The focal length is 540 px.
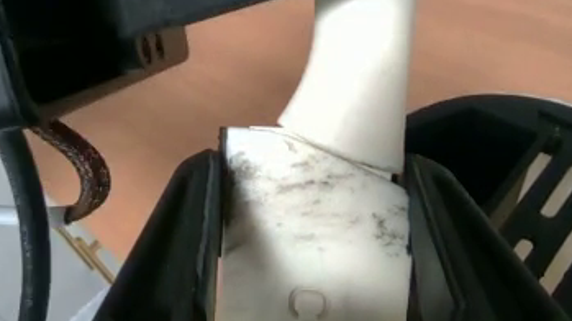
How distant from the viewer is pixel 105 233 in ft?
1.79

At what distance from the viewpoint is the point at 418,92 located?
60.6 centimetres

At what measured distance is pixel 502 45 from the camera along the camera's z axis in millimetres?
657

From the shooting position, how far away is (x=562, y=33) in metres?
0.66

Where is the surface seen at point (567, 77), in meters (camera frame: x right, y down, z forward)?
(0.311, -0.091, 0.598)

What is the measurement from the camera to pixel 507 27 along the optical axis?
683 millimetres

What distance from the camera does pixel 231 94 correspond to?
0.68 m

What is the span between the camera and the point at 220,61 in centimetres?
73.6

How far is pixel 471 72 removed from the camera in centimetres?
62.0

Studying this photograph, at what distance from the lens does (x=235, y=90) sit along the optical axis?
0.68 metres

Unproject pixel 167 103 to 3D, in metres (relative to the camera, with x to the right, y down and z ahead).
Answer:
(-0.152, -0.071, 0.687)
